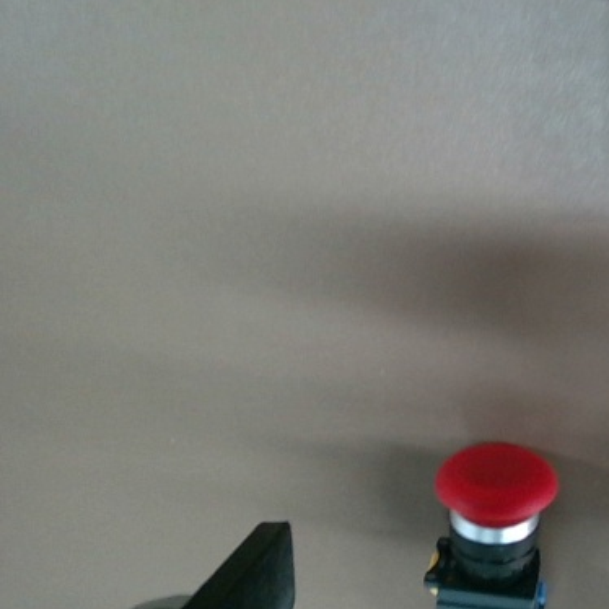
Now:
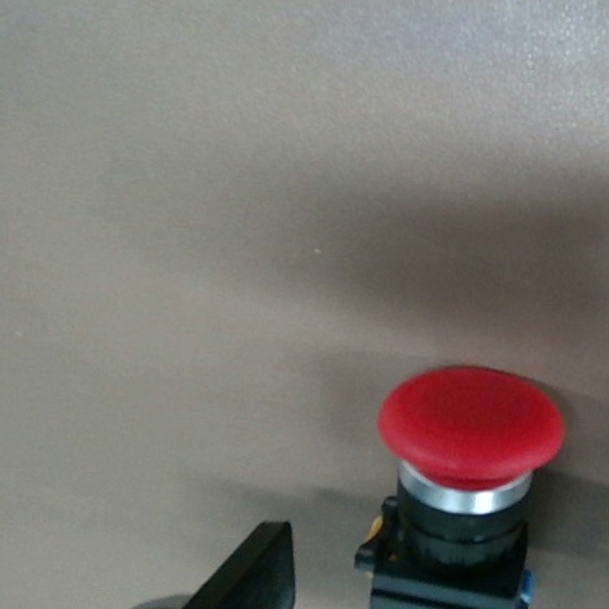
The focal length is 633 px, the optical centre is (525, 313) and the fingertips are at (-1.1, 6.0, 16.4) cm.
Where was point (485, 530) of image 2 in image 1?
[510, 554]
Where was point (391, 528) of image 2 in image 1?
[446, 558]
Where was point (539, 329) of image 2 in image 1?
[537, 414]
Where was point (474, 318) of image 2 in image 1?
[492, 409]
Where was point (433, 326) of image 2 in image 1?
[464, 416]
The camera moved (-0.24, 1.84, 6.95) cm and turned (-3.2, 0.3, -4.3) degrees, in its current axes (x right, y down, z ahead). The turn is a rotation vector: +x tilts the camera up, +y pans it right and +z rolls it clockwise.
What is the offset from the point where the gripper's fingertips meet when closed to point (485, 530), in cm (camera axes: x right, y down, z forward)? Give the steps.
Same point in image 1: (510, 554)
Lens distortion: small
Without the rotation = (510, 554) rotated by (3.2, -0.3, 4.3) degrees = (491, 513)
Disparity in y = 513 − 530 = -17 px
Pixels from centre = 513 − 313 = 200 px
Depth = (focal length × move down − pixels from centre × move ahead) / disparity = (633 × 1.84 − 200 × 6.95) / (-17) = (1164.72 − 1390) / (-17) = -225.28 / (-17) = 13.3 cm
Right of the camera = (x − centre x) × depth / focal length = (485 − 525) × 13.3 / 633 = -0.8 cm
Down from the camera = (y − centre y) × depth / focal length = (530 − 313) × 13.3 / 633 = 4.6 cm
From the fingertips = (right, down, depth) − fingertips = (-0.8, 4.6, 13.3) − (-1.1, 6.0, 16.4) = (0.3, -1.4, -3.1) cm
Between the fingers? maybe
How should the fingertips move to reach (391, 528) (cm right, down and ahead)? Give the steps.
Same point in image 1: (446, 558)
Lens distortion: small
Without the rotation = (446, 558) rotated by (3.2, -0.3, 4.3) degrees = (428, 512)
Disparity in x = 428 − 391 = 37 px
Pixels from centre = 428 − 525 = -97 px
Depth = (focal length × move right − pixels from centre × move ahead) / disparity = (633 × (-0.24) − (-97) × 6.95) / 37 = (-151.92 − (-674.15)) / 37 = 522.23 / 37 = 14.1 cm
Right of the camera = (x − centre x) × depth / focal length = (391 − 525) × 14.1 / 633 = -3.0 cm
Down from the camera = (y − centre y) × depth / focal length = (528 − 313) × 14.1 / 633 = 4.8 cm
From the fingertips = (right, down, depth) − fingertips = (-3.0, 4.8, 14.1) − (-1.1, 6.0, 16.4) = (-1.9, -1.2, -2.3) cm
Between the fingers? maybe
